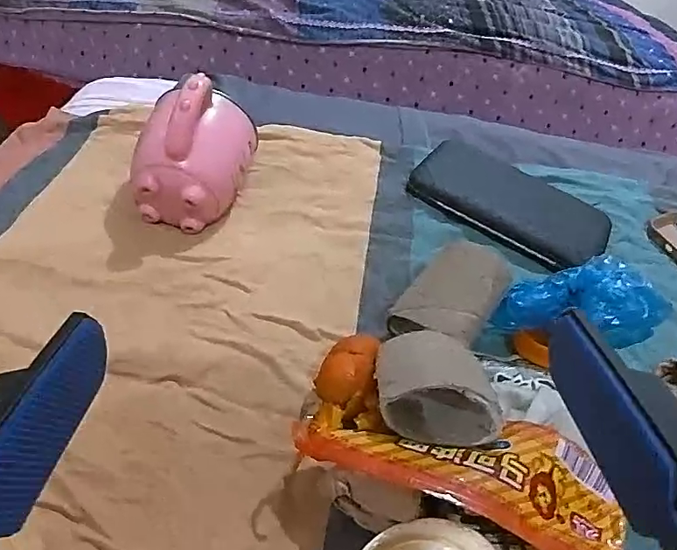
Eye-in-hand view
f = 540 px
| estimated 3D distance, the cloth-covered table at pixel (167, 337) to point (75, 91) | 0.901 metres |
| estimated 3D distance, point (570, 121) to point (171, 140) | 0.819 metres |
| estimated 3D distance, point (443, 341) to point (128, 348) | 0.152 metres |
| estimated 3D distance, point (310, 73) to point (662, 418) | 0.892 metres |
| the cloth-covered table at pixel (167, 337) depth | 0.268 metres |
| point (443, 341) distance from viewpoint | 0.238 metres |
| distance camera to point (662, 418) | 0.074 metres |
